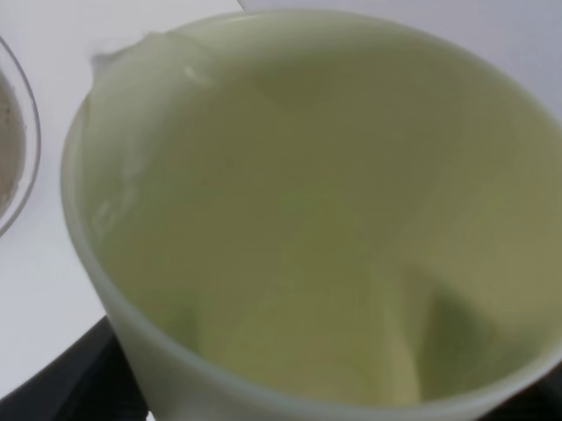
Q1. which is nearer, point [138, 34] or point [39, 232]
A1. point [39, 232]

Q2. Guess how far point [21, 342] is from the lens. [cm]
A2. 23.0

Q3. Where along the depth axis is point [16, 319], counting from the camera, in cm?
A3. 22.9

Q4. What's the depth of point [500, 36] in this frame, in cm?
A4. 38.6

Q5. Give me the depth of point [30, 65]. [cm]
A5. 23.9

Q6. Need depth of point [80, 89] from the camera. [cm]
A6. 25.7

